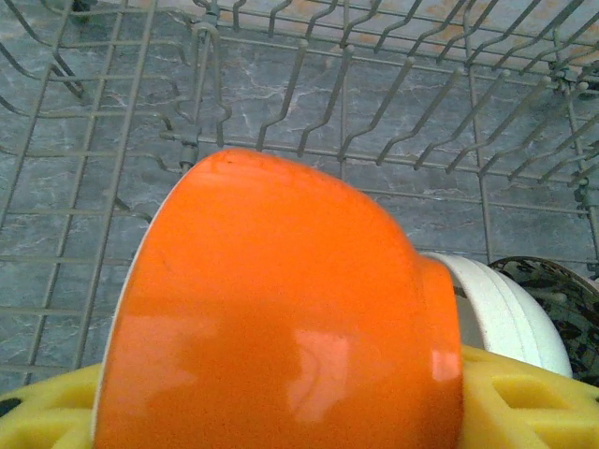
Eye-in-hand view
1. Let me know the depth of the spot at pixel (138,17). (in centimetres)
31.9 cm
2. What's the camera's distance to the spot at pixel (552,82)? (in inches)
13.6 in
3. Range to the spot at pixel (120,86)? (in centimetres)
29.6 cm
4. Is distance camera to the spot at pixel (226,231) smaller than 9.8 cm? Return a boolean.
True
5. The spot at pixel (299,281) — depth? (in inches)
2.7 in
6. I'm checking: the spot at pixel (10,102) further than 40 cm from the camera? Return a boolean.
False
